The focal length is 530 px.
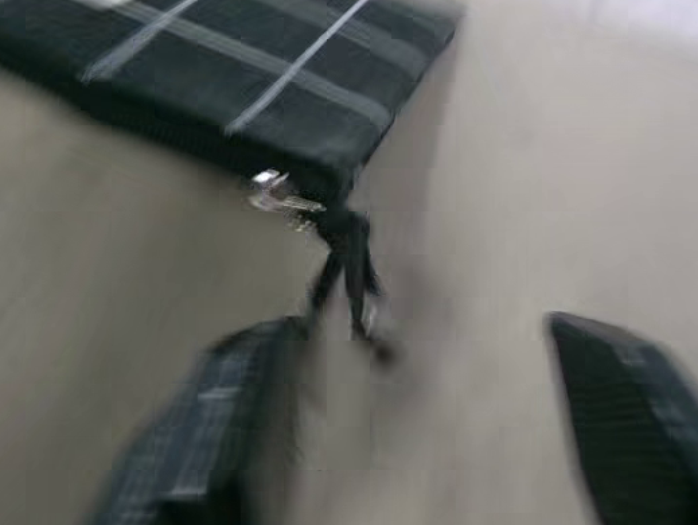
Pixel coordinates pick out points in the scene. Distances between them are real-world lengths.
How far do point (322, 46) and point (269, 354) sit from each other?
0.441 ft

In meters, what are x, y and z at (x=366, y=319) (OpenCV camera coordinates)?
(0.004, 0.013, 0.123)

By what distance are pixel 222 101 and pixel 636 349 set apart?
0.393 ft

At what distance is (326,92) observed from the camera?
16.3cm

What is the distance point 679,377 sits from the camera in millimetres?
68

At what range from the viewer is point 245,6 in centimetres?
18.6

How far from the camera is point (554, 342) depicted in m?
0.097

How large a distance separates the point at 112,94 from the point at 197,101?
0.082 feet

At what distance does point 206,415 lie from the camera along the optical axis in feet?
0.210

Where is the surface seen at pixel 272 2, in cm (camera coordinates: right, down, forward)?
(-2.7, -9.3, 19.3)

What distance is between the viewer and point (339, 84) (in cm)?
16.9

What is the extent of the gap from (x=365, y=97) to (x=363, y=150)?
0.095 ft

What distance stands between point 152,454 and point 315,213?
0.072 meters

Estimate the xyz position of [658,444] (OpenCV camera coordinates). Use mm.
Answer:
(37, 22, 62)

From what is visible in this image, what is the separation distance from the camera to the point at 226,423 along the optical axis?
0.063m

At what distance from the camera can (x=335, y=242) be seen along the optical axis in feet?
0.395

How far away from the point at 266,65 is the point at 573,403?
0.129 meters

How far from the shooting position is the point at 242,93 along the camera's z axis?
0.498ft
